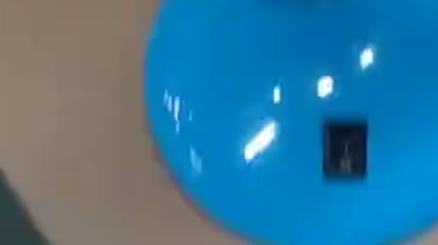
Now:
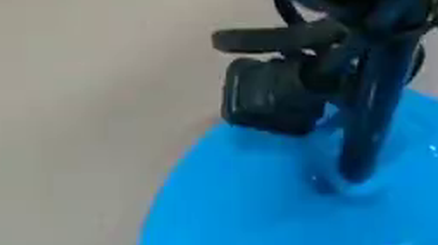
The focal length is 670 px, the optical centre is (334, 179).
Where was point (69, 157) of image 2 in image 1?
out of view
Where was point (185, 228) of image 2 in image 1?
[188, 30]
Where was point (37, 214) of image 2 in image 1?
[56, 27]
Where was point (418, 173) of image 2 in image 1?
out of view
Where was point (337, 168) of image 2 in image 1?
out of view
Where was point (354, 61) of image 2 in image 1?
out of view
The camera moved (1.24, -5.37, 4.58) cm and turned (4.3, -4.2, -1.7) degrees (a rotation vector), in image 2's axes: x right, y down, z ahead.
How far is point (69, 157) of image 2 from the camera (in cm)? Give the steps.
Same point in image 1: out of view, so can't triangulate
Depth by eye ≈ 22.8 cm
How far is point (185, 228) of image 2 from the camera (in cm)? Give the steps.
Same point in image 1: (188, 30)
Lens distortion: small
With the camera's turn undone = (188, 30) rotated by (-4.3, 4.2, 1.7) degrees = (244, 80)
Parallax in y = 80 - 228 = -148 px
Pixels from centre = 80 - 179 = -99 px
Depth = (focal length × move down - pixels from centre × move ahead) / parallax = (670 × (-5.37) - (-99) × 4.58) / (-148) = (-3597.9 - (-453.42)) / (-148) = -3144.48 / (-148) = 21.2 cm
